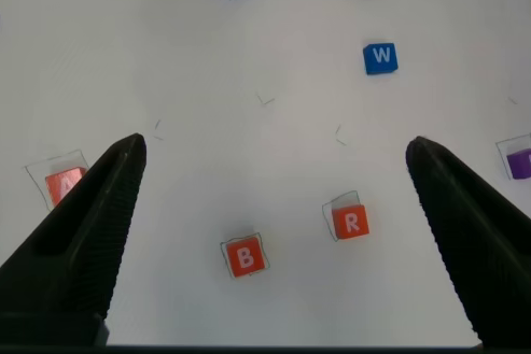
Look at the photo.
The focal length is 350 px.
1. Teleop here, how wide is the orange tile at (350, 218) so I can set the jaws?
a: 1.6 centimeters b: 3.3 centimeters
b
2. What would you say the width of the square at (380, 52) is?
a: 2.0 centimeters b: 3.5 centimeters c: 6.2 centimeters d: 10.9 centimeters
b
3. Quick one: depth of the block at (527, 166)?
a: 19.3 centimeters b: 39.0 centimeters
b
